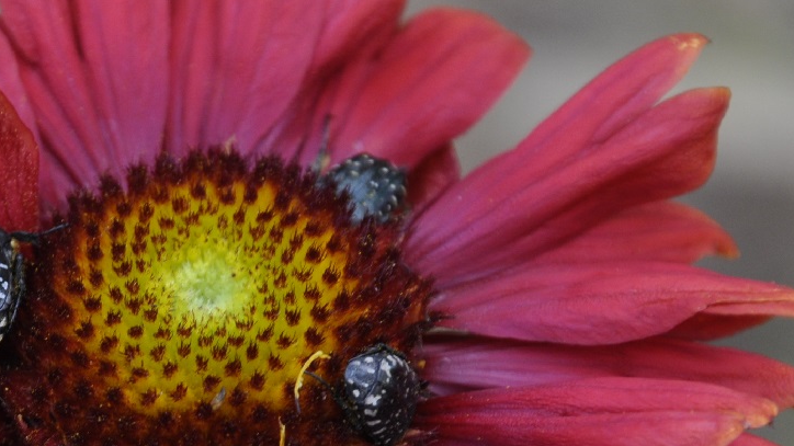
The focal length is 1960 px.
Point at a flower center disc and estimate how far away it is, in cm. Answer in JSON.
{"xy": [203, 340], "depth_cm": 14.4}
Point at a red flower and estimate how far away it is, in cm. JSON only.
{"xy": [214, 392], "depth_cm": 14.3}
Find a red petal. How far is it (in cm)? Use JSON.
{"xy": [626, 361], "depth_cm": 14.7}
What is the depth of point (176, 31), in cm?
16.3
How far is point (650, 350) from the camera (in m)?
0.147
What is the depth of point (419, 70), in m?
0.164
